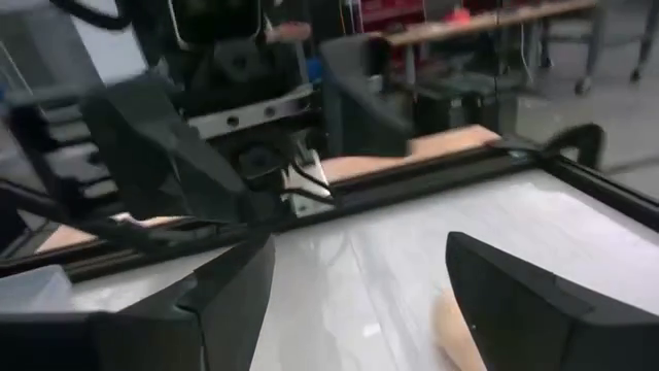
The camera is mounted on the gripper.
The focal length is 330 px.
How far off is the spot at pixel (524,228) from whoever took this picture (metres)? ~0.357 meters
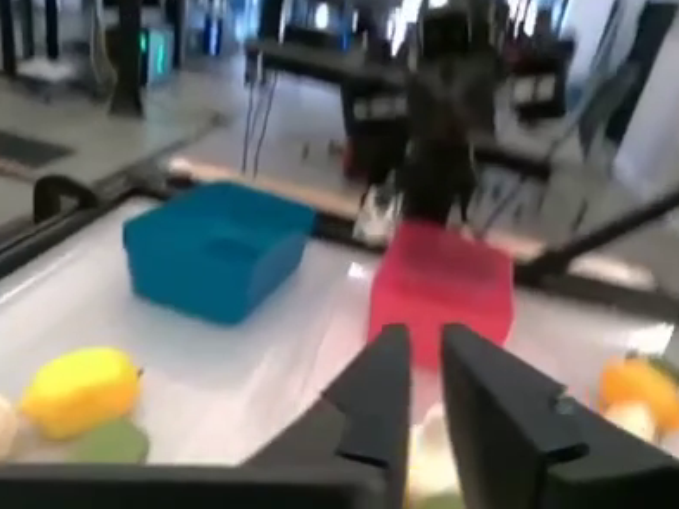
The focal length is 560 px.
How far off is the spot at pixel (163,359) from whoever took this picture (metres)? ~0.444 meters
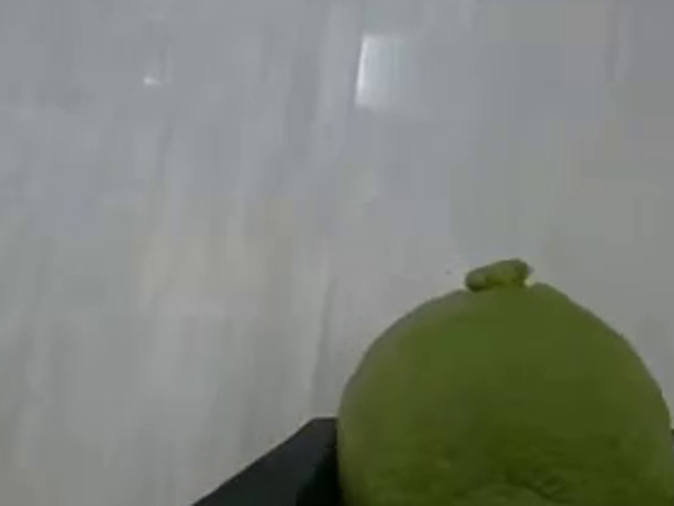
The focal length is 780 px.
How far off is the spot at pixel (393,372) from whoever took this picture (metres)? ~0.083 meters
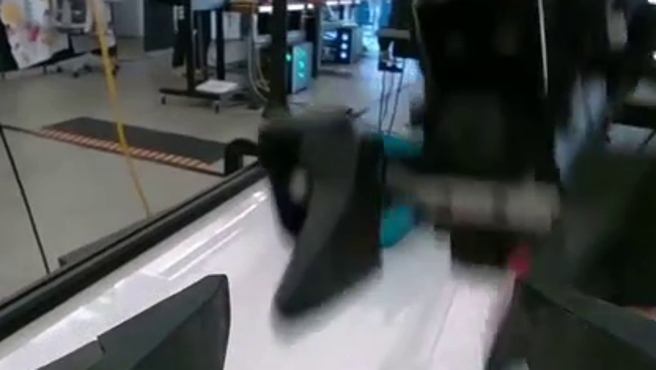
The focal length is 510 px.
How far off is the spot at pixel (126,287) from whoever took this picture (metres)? ~0.430 meters
